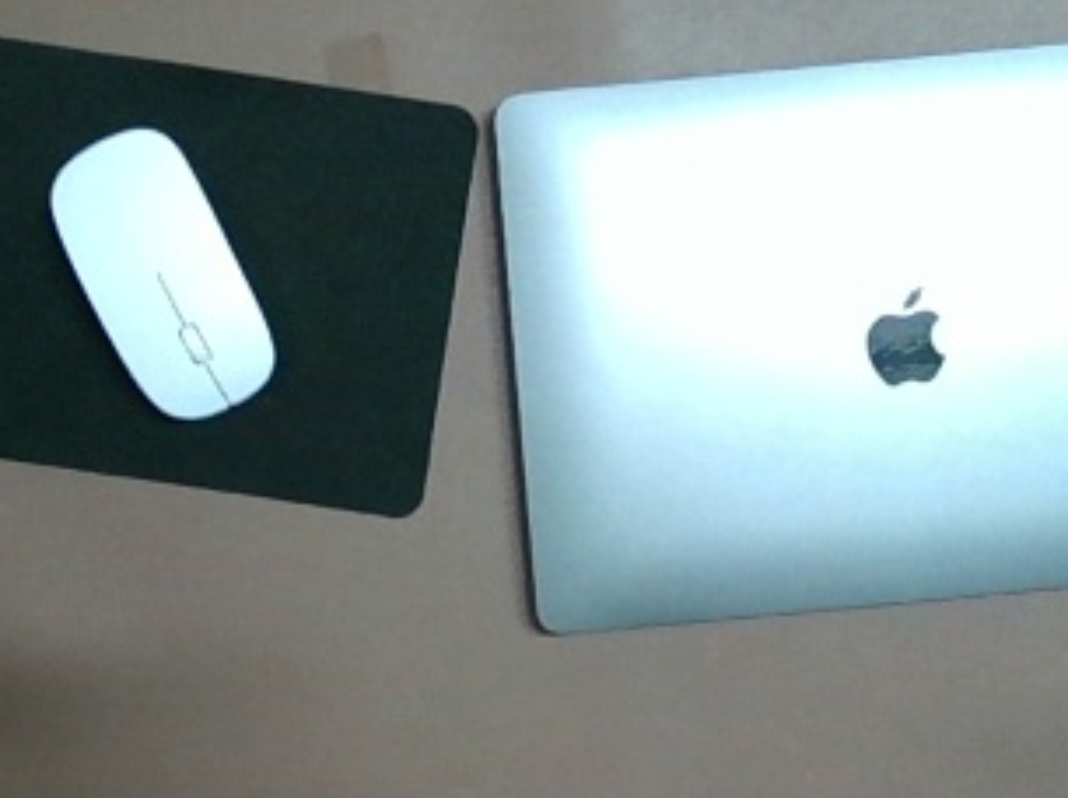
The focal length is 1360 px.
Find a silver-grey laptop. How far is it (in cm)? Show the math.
Location: (919, 330)
Opposite edges: (882, 64), (931, 598)
Span in pixels = √((931 - 882)² + (598 - 64)²) = 536 px
Actual span ≈ 20.9 cm
Distance from the camera = focal length · actual span / span in pixels = 1360 · 20.9 / 536 = 53.0 cm
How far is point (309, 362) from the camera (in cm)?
53.7
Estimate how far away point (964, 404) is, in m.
0.534
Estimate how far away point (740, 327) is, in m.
0.530
